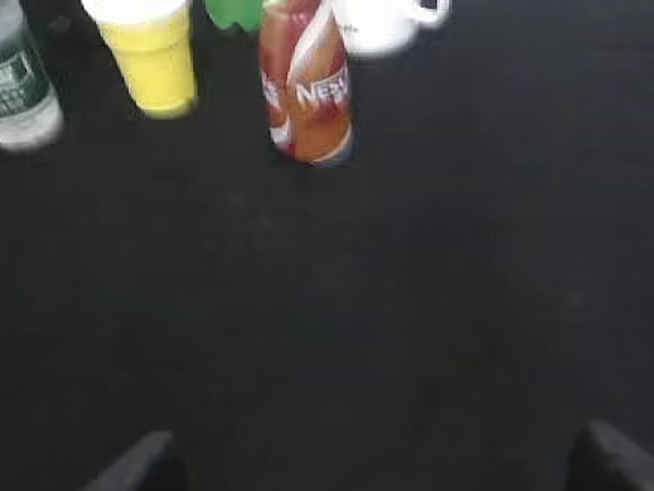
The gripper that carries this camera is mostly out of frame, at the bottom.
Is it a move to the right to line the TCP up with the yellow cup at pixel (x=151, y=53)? no
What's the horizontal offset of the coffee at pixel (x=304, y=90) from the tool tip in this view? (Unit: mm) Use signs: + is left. 38
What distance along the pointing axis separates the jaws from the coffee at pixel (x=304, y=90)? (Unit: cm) 35.6
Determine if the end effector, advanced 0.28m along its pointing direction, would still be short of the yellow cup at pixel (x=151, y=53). yes
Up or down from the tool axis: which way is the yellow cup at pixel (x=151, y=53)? up
